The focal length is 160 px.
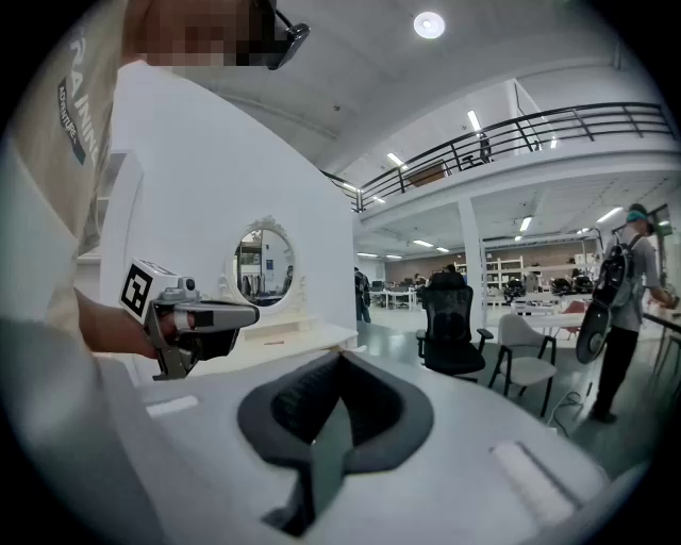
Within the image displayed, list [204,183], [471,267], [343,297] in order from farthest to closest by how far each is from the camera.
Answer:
[471,267] > [343,297] > [204,183]

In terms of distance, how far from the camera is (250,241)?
1098 millimetres

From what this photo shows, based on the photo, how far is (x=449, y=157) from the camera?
2.36 metres

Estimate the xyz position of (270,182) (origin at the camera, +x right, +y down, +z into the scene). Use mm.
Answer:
(-596, -728, 1152)

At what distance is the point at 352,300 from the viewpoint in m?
1.79

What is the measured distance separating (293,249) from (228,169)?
805 mm

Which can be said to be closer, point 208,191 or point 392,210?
point 208,191

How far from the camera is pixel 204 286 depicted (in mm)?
855

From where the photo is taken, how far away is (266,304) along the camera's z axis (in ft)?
3.77

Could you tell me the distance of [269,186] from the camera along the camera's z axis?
114.8cm

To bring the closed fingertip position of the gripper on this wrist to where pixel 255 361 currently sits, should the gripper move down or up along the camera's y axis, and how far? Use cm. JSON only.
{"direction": "down", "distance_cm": 38.7}

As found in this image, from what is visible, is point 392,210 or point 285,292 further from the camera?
point 392,210

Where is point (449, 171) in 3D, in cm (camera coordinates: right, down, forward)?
(198.6, -187.7, 242.3)

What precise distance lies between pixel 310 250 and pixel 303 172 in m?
0.75

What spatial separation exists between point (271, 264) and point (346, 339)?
2.653ft

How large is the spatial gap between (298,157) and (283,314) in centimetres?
143.6

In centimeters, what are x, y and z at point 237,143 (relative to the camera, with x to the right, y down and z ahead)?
(-84.5, -102.5, 94.1)

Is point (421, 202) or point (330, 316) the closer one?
point (330, 316)

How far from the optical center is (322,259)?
1.51 metres

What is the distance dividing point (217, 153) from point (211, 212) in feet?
1.56

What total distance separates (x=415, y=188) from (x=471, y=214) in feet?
3.79

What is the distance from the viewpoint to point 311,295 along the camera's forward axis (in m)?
1.41

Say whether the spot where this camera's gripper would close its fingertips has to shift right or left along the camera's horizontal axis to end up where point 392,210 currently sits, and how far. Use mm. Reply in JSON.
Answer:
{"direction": "right", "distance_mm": 1056}

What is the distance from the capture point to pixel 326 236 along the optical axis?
153.9 centimetres

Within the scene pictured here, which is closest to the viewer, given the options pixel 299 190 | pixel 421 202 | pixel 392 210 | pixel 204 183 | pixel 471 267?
pixel 204 183

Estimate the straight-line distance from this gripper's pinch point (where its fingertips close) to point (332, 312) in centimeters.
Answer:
151.3

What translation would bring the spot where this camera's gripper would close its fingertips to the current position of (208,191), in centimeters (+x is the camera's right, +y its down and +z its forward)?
(-93.0, -61.0, 74.1)
